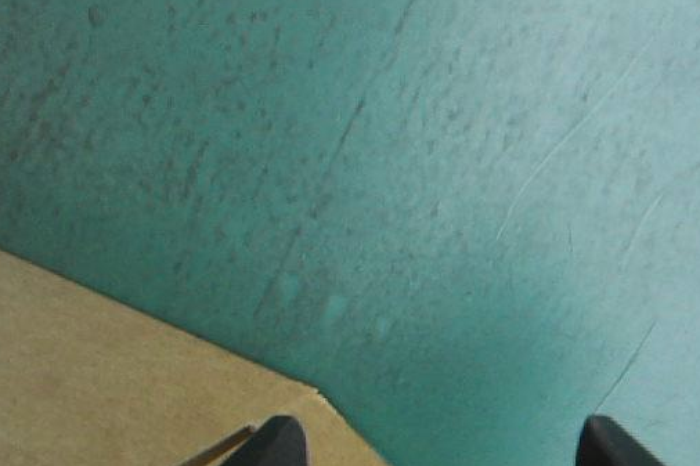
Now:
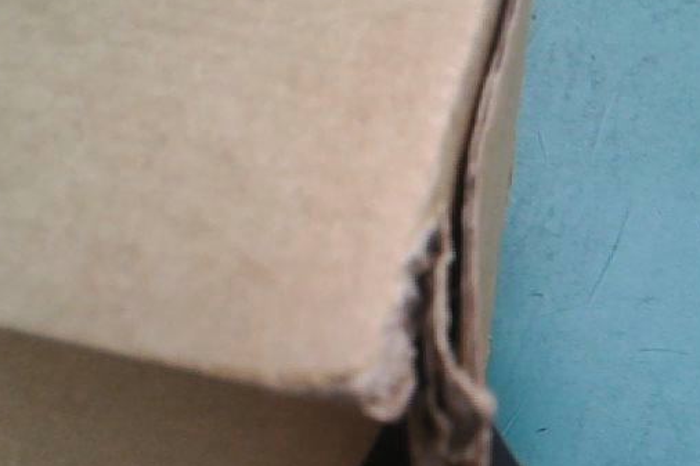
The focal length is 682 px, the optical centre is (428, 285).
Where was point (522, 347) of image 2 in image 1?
[515, 448]
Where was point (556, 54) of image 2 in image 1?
[604, 144]
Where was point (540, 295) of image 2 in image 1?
[543, 397]
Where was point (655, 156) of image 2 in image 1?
[691, 272]
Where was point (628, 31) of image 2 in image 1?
[687, 130]
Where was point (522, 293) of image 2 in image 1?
[525, 393]
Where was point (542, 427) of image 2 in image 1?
out of view
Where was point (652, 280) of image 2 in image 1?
[665, 402]
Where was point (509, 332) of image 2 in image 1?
[505, 430]
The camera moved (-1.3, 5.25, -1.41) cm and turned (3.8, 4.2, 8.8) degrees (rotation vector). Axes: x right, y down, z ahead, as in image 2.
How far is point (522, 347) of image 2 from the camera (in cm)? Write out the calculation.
Same point in image 1: (515, 448)
Lens distortion: small
Corrected for the turn = (515, 448) rotated by (-3.8, -4.2, -8.8) degrees = (493, 483)
Shift in y = 483 - 347 = 136 px
Pixels from centre = 483 - 285 = 198 px
Depth = (focal length · move down - pixels from centre · move ahead) / shift = (682 · 5.25 - 198 · (-1.41)) / 136 = (3580.5 - (-279.18)) / 136 = 3859.68 / 136 = 28.4 cm
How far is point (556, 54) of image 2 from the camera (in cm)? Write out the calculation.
Same point in image 1: (604, 144)
Lens distortion: small
Corrected for the turn = (604, 144) rotated by (-3.8, -4.2, -8.8) degrees = (530, 171)
Shift in y = 171 - 54 = 117 px
Pixels from centre = 171 - 285 = -114 px
Depth = (focal length · move down - pixels from centre · move ahead) / shift = (682 · 5.25 - (-114) · (-1.41)) / 117 = (3580.5 - 160.74) / 117 = 3419.76 / 117 = 29.2 cm
